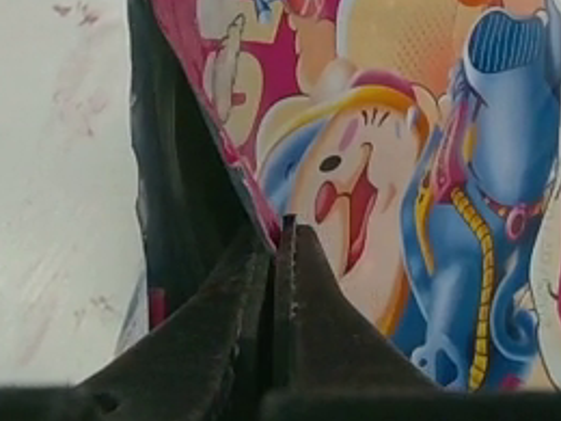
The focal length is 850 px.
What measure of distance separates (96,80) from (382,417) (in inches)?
16.57

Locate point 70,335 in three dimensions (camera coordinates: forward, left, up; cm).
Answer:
(43.5, 10.5, -6.2)

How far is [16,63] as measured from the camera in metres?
0.443

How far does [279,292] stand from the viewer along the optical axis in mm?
112

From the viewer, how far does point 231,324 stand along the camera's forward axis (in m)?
0.100

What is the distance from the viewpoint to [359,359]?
0.089m

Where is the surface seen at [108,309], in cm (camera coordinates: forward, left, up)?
(43.2, 8.5, -4.9)

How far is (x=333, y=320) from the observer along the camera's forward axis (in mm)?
101

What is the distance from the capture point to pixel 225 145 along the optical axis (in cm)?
14.3

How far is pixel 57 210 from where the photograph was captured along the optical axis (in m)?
0.438

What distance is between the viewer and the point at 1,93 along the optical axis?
44.4 centimetres

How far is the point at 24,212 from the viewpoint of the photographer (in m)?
0.440

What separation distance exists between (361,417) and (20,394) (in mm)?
14

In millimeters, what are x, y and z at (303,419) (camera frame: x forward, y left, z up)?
(35, -1, -8)

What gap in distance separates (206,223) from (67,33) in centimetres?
32.5
